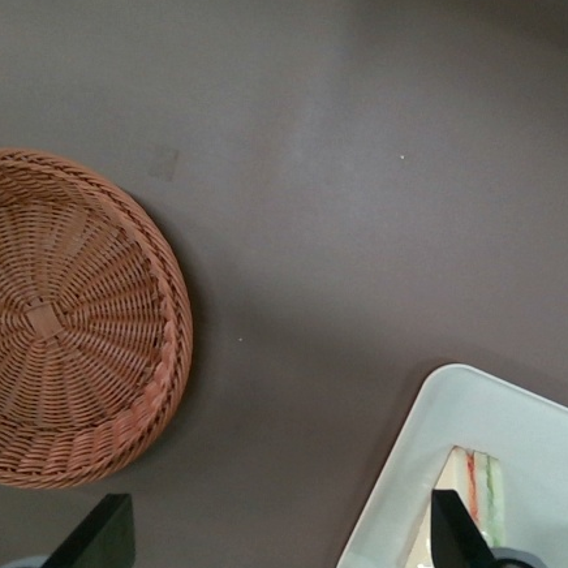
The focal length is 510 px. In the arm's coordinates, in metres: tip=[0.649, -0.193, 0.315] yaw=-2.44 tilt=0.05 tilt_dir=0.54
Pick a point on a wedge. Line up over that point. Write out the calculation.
Wedge: pixel (481, 483)
Spot straight below the gripper: (317, 315)
Error right in the picture ≈ 0.157 m
Error up in the picture ≈ -0.166 m
Picture right, in the arm's axes = (cos(yaw), sin(yaw)) = (cos(-2.44), sin(-2.44)) = (-0.764, -0.645)
Picture up, in the arm's axes = (-sin(yaw), cos(yaw)) = (0.645, -0.764)
Move = error right · picture right + error up · picture up = 0.157 · (-0.764, -0.645) + (-0.166) · (0.645, -0.764) = (-0.227, 0.026) m
Target = tip + move = (0.649, -0.193) + (-0.227, 0.026) = (0.422, -0.167) m
Length of the move = √((-0.227)² + 0.026²) = 0.228 m
Already lined up (within 0.02 m)? 0.228 ≥ 0.02, so no
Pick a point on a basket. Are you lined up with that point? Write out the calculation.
Basket: pixel (33, 313)
Spot straight below the gripper: (317, 315)
Error right in the picture ≈ -0.269 m
Error up in the picture ≈ 0.006 m
Picture right, in the arm's axes = (cos(yaw), sin(yaw)) = (cos(-2.44), sin(-2.44)) = (-0.764, -0.645)
Picture up, in the arm's axes = (-sin(yaw), cos(yaw)) = (0.645, -0.764)
Move = error right · picture right + error up · picture up = -0.269 · (-0.764, -0.645) + 0.006 · (0.645, -0.764) = (0.209, 0.169) m
Target = tip + move = (0.649, -0.193) + (0.209, 0.169) = (0.858, -0.024) m
Length of the move = √(0.209² + 0.169²) = 0.269 m
Lined up (within 0.02 m)? 0.269 ≥ 0.02, so no
